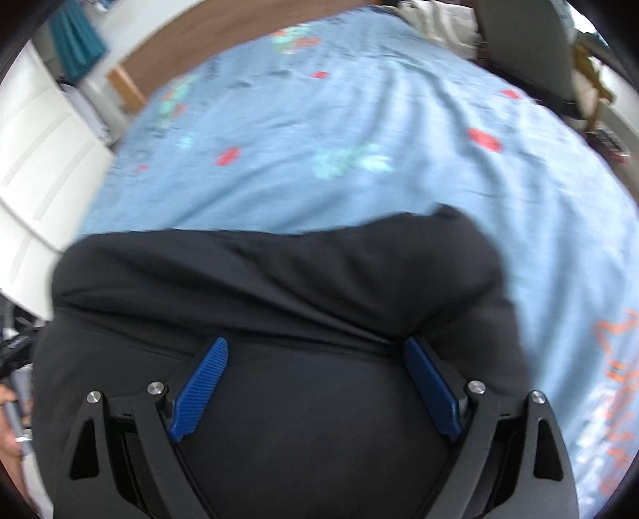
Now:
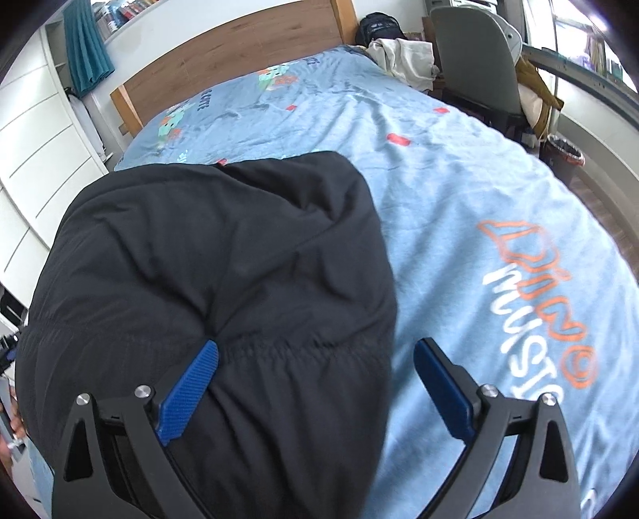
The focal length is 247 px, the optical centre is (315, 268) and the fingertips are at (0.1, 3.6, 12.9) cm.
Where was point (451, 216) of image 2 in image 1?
[574, 311]
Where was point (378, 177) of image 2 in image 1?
[478, 211]
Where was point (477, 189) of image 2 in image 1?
[595, 256]
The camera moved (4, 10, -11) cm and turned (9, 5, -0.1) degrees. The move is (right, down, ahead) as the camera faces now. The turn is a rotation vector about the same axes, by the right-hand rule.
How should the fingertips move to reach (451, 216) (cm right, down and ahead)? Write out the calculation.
Same point in image 1: (574, 311)
Lens distortion: too large to triangulate
Depth ≈ 22.4 cm
Right of the camera ≈ 14.2 cm
Down from the camera ≈ -5.4 cm
Offset = (right, down, depth) - fingertips = (14.2, -5.4, 22.4) - (0.1, 3.6, 12.9) = (14.1, -9.0, 9.5) cm
Between the fingers? no
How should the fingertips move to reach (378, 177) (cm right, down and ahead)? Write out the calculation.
Same point in image 1: (478, 211)
Lens distortion: significant, but it mostly cancels in the depth
Without the rotation = (478, 211) rotated by (-9, -5, 0.1) degrees = (446, 253)
Shift in y = 253 - 177 = 76 px
Pixels from centre = 253 - 268 = -15 px
Depth = (focal length * move down - pixels from centre * move ahead) / shift = (247 * 10 - (-15) * (-11)) / 76 = (2470 - 165) / 76 = 2305 / 76 = 30.3 cm
Right of the camera ≈ 8.4 cm
Down from the camera ≈ -11.9 cm
Offset = (right, down, depth) - fingertips = (8.4, -11.9, 30.3) - (0.1, 3.6, 12.9) = (8.3, -15.5, 17.4) cm
Between the fingers? no
